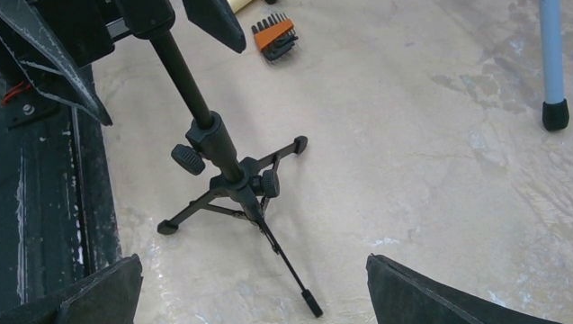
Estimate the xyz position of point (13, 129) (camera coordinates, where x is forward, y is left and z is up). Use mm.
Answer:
(472, 348, 42)

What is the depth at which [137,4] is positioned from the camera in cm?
16.0

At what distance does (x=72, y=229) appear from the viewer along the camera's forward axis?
390 millimetres

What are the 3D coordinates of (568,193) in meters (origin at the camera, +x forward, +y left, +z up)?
(0.343, -0.237, -0.027)

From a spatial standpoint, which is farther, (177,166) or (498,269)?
(177,166)

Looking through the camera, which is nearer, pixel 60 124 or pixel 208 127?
pixel 208 127

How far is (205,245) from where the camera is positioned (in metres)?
0.365

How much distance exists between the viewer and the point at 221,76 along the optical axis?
47.5 cm

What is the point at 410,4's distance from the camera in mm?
489

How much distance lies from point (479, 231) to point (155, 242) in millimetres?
294

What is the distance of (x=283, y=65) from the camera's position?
46.8cm

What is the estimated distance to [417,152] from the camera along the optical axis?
38.3 centimetres

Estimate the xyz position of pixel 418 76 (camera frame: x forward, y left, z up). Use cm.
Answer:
(43.1, -14.1, 9.2)

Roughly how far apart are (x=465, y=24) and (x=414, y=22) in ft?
0.182

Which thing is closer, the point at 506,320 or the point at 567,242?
the point at 506,320

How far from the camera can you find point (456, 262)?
326 mm

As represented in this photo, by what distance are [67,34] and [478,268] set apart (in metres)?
0.350

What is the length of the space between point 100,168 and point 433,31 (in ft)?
1.353

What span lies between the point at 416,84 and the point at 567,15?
184 mm

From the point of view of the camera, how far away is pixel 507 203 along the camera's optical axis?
34.6 cm

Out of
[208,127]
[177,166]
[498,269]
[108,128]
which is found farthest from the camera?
[108,128]

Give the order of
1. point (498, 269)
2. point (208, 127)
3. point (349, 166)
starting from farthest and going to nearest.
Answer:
point (349, 166) > point (498, 269) > point (208, 127)

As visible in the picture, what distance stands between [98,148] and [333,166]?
27.5 centimetres
